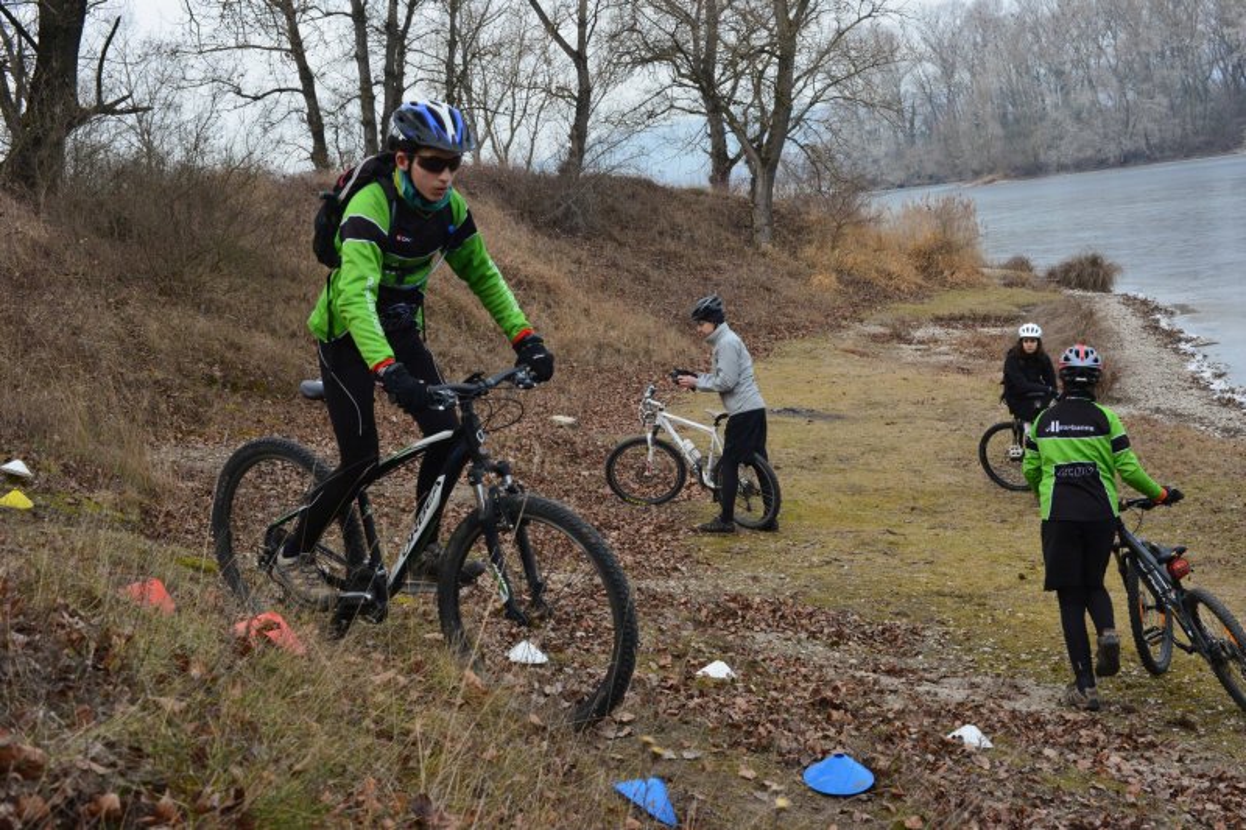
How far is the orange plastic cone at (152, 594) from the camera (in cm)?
449.2
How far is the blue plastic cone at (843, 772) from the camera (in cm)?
486.3
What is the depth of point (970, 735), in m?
5.660
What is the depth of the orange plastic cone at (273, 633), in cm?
450.0
